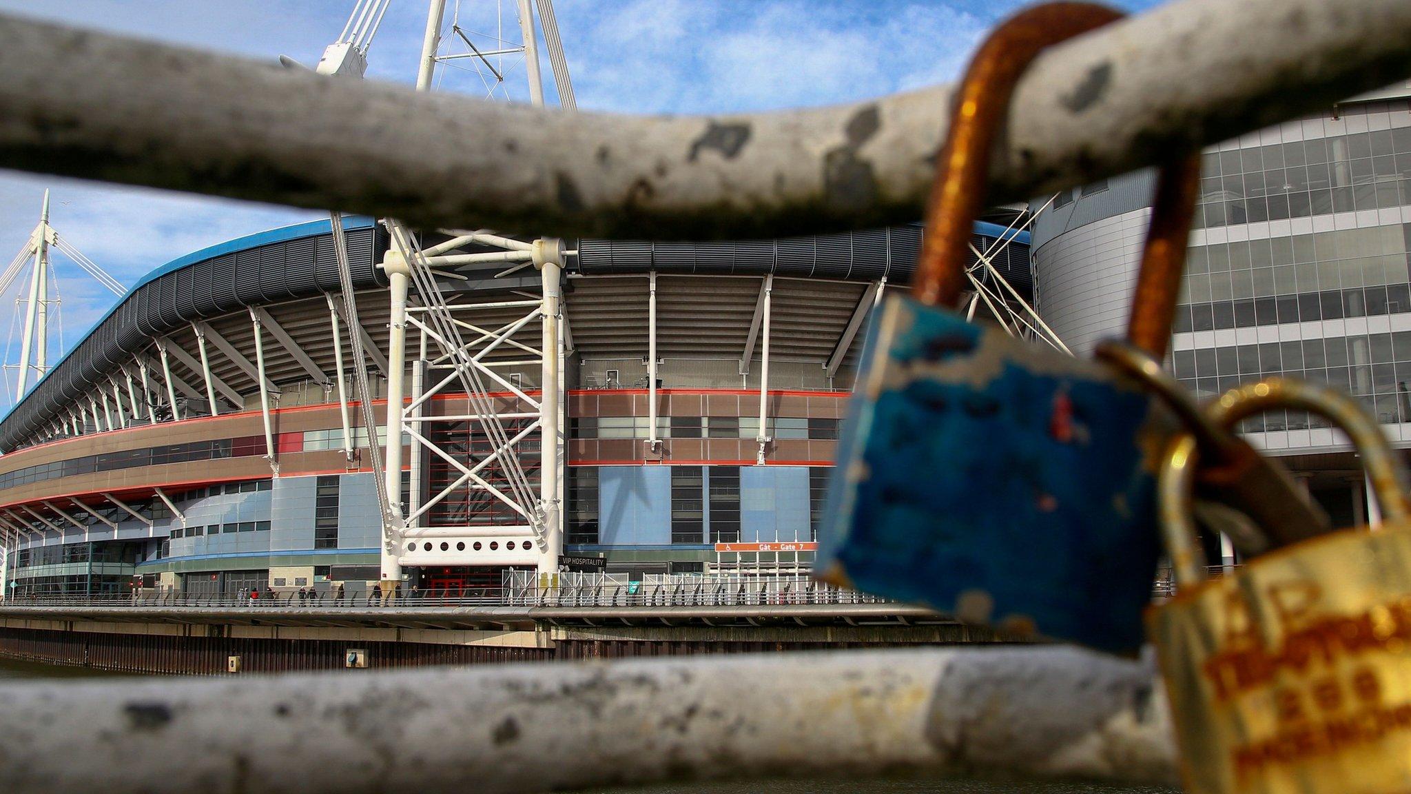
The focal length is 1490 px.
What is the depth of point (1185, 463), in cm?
19.8
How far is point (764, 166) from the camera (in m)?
0.204
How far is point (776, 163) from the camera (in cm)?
20.4
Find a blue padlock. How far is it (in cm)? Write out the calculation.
Position in the image: (995, 480)
Endpoints: (857, 390), (1150, 582)
Apparent size = √((1150 - 857)² + (582 - 390)²) = 350 px
Real size ≈ 4.7 cm
Distance from the camera = focal length × real size / apparent size = 1490 × 4.7 / 350 = 20.0 cm
